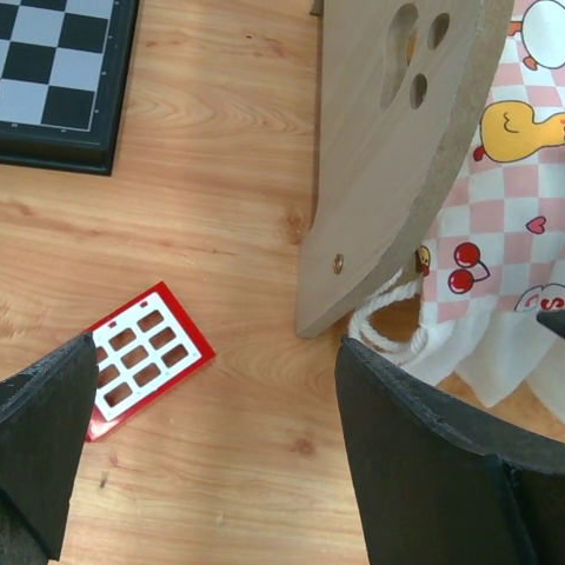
So is the red card at column 143, row 357 closer to the fingertips, or the headboard at column 390, row 153? Format: JSON

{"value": "headboard"}

